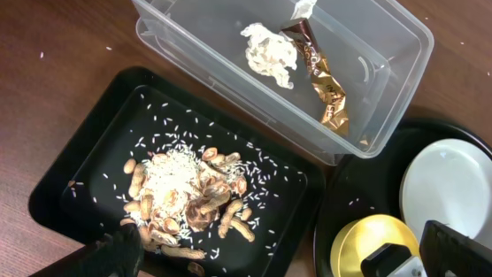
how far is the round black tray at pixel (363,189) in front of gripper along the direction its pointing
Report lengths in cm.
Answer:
~26 centimeters
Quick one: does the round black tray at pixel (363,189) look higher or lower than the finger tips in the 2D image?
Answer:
higher
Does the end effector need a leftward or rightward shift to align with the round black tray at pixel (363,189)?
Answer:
right
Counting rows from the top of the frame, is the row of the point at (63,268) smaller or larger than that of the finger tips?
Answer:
larger
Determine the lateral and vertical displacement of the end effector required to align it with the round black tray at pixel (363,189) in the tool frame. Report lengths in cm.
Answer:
11 centimeters to the right, then 18 centimeters down
